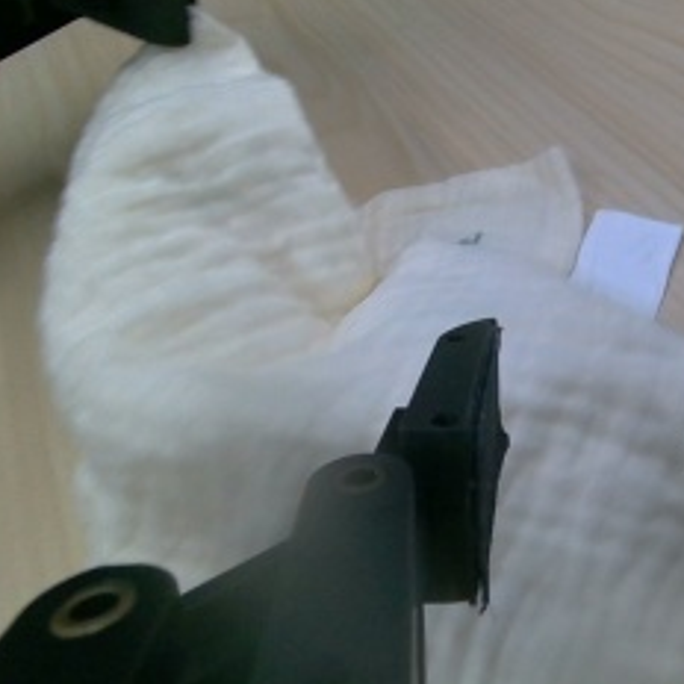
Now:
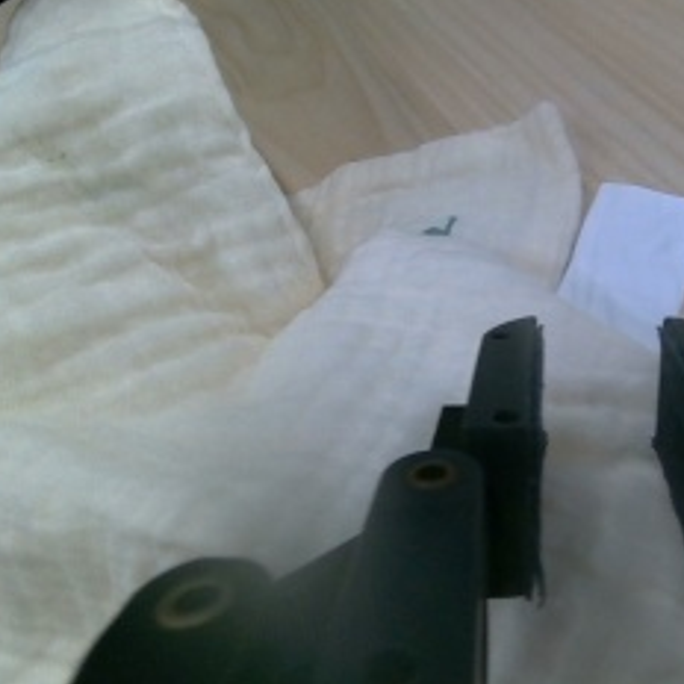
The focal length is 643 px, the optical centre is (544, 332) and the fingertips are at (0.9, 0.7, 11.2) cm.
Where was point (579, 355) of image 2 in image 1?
[596, 348]
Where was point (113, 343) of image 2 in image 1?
[223, 314]
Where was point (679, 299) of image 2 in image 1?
[658, 298]
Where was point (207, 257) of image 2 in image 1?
[284, 255]
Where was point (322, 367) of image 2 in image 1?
[382, 340]
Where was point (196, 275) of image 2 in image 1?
[276, 268]
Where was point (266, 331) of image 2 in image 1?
[328, 316]
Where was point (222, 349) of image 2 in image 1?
[301, 324]
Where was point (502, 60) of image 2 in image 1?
[515, 113]
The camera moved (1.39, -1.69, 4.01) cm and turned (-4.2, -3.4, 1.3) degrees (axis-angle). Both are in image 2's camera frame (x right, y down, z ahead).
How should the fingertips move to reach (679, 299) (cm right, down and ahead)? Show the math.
Same point in image 1: (658, 298)
Lens distortion: small
With the camera's turn undone = (658, 298) rotated by (4.2, 3.4, -1.3) degrees = (697, 247)
Shift in y = 247 - 299 = -52 px
Pixels from centre = 247 - 332 = -85 px
Depth = (focal length * move down - pixels from centre * move ahead) / shift = (643 * (-1.69) - (-85) * 4.01) / (-52) = (-1086.67 - (-340.85)) / (-52) = -745.82 / (-52) = 14.3 cm
Right of the camera = (x - centre x) * depth / focal length = (679 - 544) * 14.3 / 643 = 3.0 cm
Down from the camera = (y - centre y) * depth / focal length = (299 - 332) * 14.3 / 643 = -0.7 cm
Offset = (right, down, depth) - fingertips = (3.0, -0.7, 14.3) - (0.9, 0.7, 11.2) = (2.1, -1.4, 3.1) cm
Between the fingers? no
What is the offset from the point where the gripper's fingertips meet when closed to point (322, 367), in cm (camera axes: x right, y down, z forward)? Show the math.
Same point in image 1: (382, 340)
Lens distortion: small
With the camera's turn undone = (382, 340) rotated by (4.2, 3.4, -1.3) degrees = (422, 296)
Shift in x = 422 - 322 = 100 px
Pixels from centre = 422 - 544 = -122 px
Depth = (focal length * move right - pixels from centre * move ahead) / shift = (643 * 1.39 - (-122) * 4.01) / 100 = (893.77 - (-489.22)) / 100 = 1382.99 / 100 = 13.8 cm
Right of the camera = (x - centre x) * depth / focal length = (322 - 544) * 13.8 / 643 = -4.8 cm
Down from the camera = (y - centre y) * depth / focal length = (367 - 332) * 13.8 / 643 = 0.8 cm
Offset = (right, down, depth) - fingertips = (-4.8, 0.8, 13.8) - (0.9, 0.7, 11.2) = (-5.7, 0.1, 2.6) cm
Between the fingers? no
